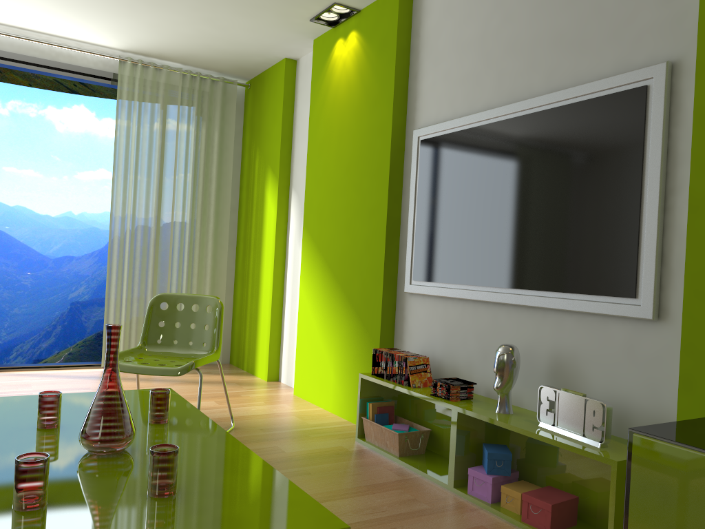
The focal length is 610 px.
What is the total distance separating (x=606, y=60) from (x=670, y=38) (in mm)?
269

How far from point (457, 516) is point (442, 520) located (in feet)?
0.26

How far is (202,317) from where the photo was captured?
3.52 m

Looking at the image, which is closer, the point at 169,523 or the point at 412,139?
the point at 169,523

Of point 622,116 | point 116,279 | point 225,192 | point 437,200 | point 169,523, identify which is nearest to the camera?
point 169,523

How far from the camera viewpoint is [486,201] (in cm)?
297

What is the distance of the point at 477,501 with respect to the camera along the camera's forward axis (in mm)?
2565

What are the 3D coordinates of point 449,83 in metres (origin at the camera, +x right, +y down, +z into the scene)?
(0.52, -0.98, 3.31)

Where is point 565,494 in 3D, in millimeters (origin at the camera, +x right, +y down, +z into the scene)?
(833, 897, 2386)

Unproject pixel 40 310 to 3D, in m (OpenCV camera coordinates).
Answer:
(-5.33, 0.78, 10.42)

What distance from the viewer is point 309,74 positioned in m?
4.80

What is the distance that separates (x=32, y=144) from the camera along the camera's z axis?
406 inches

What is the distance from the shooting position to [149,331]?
11.5 feet

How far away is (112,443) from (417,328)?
76.2 inches

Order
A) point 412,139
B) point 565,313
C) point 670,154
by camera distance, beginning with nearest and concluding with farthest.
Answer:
1. point 670,154
2. point 565,313
3. point 412,139

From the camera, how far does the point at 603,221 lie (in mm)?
2402

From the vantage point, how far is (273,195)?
5.03 metres

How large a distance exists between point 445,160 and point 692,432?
6.39 ft

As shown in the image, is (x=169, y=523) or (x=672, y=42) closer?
(x=169, y=523)

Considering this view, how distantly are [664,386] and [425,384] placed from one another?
3.94 ft

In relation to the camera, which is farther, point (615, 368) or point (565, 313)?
point (565, 313)

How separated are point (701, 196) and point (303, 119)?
133 inches

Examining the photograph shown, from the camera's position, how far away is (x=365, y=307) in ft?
12.2
